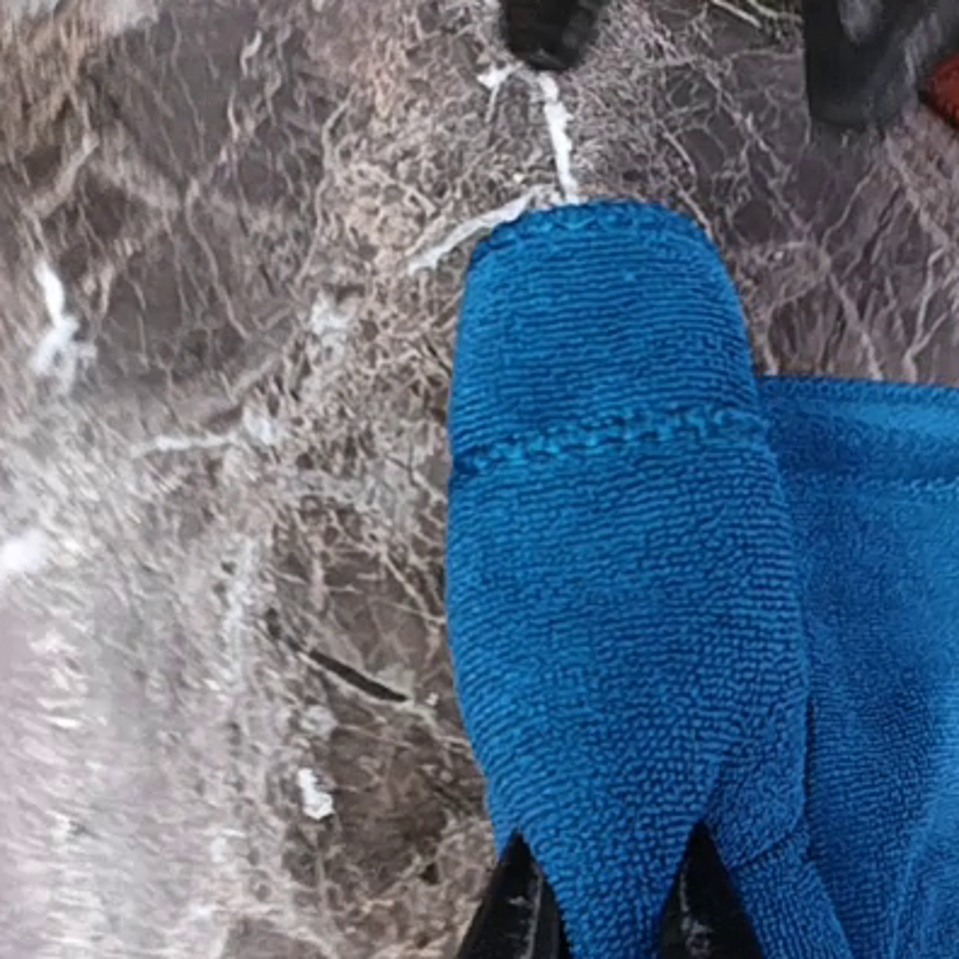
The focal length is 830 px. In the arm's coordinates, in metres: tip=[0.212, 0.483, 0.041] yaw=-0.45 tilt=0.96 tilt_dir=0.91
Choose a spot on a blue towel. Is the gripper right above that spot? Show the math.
Blue towel: pixel (948, 652)
Where the gripper would land: (607, 859)
Offset right in the picture ≈ 0.072 m
Offset up in the picture ≈ 0.033 m
Picture right, in the arm's axes = (cos(yaw), sin(yaw)) = (cos(-0.45), sin(-0.45)) = (0.900, -0.435)
Picture up, in the arm's axes = (-sin(yaw), cos(yaw)) = (0.435, 0.900)
Move = offset right × picture right + offset up × picture up = 0.072 × (0.900, -0.435) + 0.033 × (0.435, 0.900) = (0.079, -0.002) m
Goal = tip + move = (0.212, 0.483) + (0.079, -0.002) = (0.291, 0.481) m
Distance to move = √(0.079² + (-0.002)²) = 0.079 m
Lined up (within 0.02 m)? 0.079 ≥ 0.02, so no
